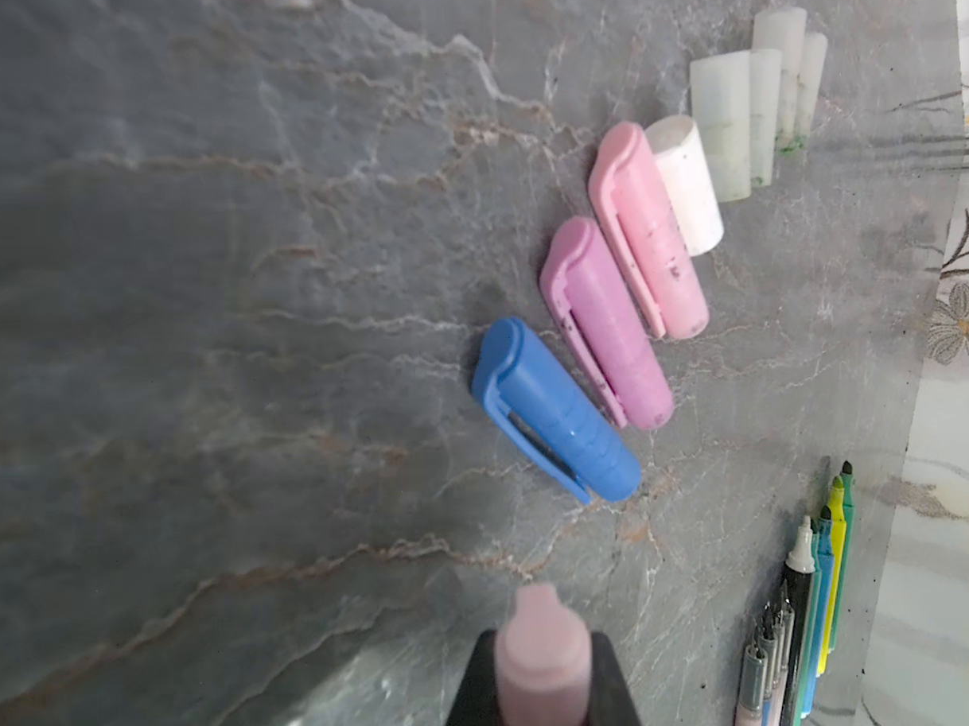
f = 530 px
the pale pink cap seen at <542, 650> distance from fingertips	2.6 centimetres.
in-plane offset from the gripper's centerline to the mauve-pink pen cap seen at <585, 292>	1.0 centimetres right / 4.8 centimetres up.
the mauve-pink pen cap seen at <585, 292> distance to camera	11.2 centimetres.
